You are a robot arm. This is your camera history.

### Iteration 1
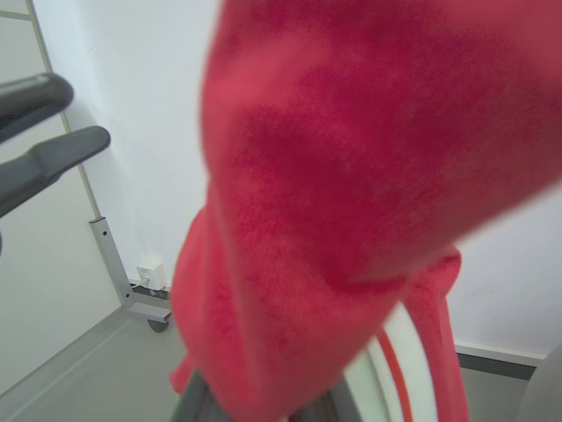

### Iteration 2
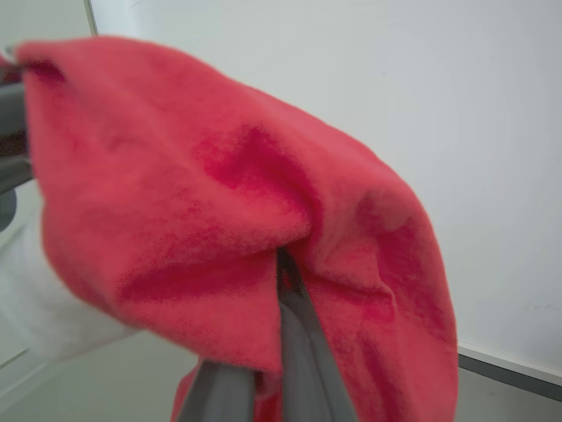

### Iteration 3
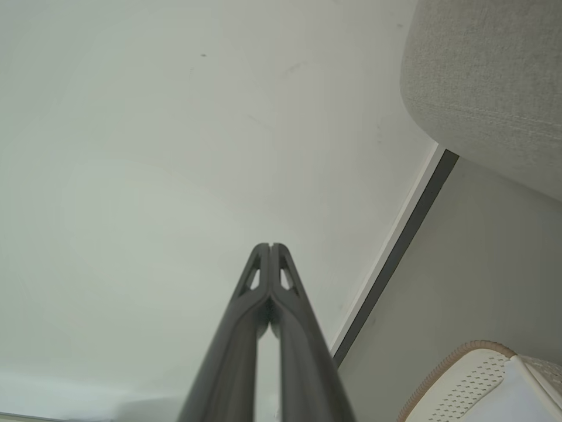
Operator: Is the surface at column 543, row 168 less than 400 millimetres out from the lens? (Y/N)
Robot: Y
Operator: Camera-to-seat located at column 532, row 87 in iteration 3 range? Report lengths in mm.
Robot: 190 millimetres
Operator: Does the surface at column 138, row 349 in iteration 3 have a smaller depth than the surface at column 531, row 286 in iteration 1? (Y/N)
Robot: N
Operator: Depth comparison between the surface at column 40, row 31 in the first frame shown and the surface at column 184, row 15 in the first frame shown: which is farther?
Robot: the surface at column 40, row 31 in the first frame shown
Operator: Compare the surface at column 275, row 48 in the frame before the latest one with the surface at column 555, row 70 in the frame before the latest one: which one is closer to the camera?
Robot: the surface at column 555, row 70 in the frame before the latest one
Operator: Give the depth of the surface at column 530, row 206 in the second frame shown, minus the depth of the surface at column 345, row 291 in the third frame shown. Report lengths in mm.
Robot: -347 millimetres
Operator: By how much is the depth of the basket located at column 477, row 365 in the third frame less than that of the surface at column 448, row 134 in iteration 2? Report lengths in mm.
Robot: 103 millimetres
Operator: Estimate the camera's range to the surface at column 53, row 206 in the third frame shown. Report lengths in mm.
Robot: 622 millimetres
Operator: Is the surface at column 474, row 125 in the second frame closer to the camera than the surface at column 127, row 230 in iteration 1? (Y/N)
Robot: Y
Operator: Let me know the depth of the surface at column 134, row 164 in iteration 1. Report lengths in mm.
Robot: 877 millimetres
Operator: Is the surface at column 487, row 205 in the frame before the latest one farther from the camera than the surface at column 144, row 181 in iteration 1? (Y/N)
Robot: N
